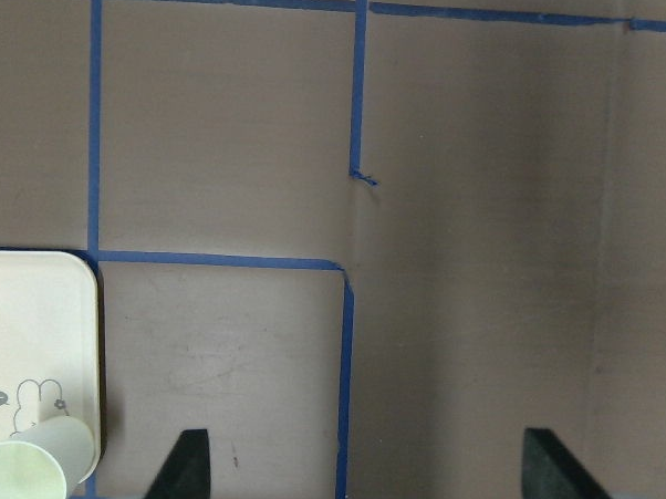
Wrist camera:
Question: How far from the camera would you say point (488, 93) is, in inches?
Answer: 18.6

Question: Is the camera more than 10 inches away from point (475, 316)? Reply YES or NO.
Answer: YES

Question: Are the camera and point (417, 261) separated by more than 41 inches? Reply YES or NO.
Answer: NO

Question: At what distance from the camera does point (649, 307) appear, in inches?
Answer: 19.2

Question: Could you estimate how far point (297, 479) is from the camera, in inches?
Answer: 19.5

